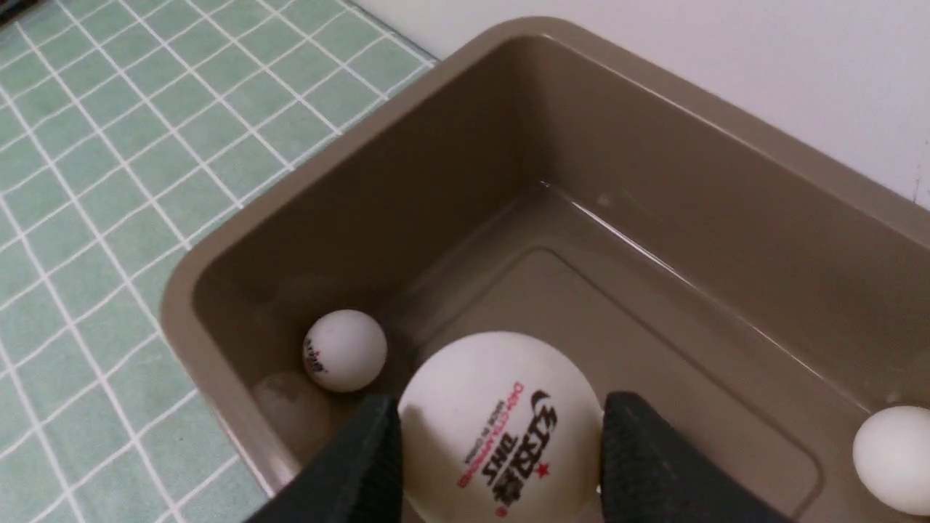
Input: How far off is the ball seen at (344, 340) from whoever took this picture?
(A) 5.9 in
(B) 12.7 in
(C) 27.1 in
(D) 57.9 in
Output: (B) 12.7 in
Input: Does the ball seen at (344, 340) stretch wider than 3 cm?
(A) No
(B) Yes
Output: (B) Yes
